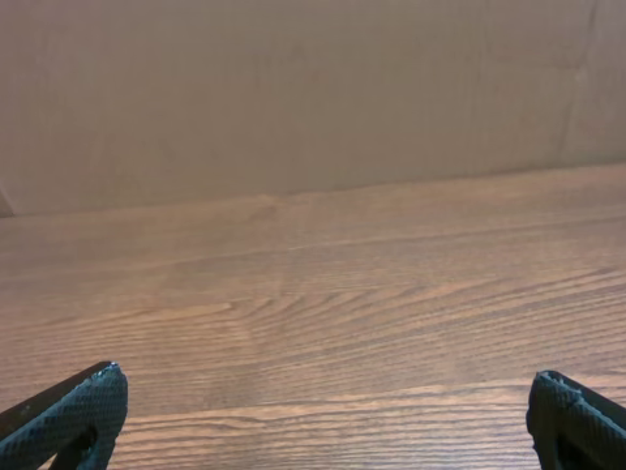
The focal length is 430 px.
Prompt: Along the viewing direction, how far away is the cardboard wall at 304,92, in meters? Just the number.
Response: 0.543

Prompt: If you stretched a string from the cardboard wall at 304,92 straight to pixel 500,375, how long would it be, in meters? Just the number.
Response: 0.402

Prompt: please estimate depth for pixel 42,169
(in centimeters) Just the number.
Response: 59.0

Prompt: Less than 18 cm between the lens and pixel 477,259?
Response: Nope.

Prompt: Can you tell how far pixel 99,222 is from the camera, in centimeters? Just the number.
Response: 58.8

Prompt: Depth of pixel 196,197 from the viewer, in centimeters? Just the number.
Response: 62.2

